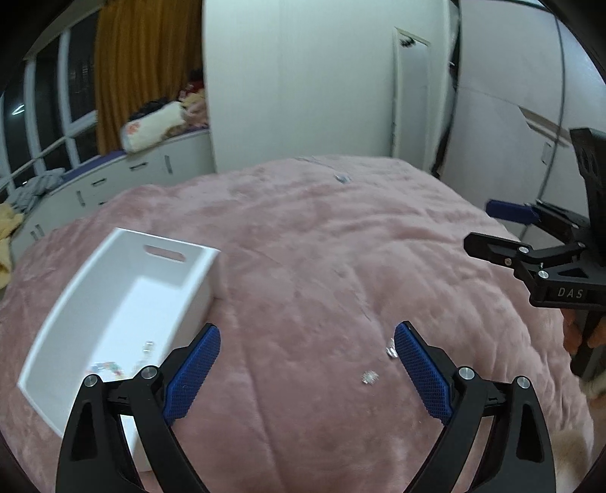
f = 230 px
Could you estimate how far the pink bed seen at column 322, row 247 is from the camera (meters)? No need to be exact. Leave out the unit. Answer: 0.44
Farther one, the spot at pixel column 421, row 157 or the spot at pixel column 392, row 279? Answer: spot at pixel column 421, row 157
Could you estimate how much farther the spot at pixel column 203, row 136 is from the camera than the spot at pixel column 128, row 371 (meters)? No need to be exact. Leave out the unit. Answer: 1.02
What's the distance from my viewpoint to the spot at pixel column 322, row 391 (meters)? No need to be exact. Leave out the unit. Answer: 0.25
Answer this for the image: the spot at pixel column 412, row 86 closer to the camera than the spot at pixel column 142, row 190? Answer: No
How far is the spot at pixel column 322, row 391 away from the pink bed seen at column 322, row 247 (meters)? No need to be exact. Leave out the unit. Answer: 0.26
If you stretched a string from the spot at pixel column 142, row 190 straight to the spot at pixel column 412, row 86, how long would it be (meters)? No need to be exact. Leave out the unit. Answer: 1.76
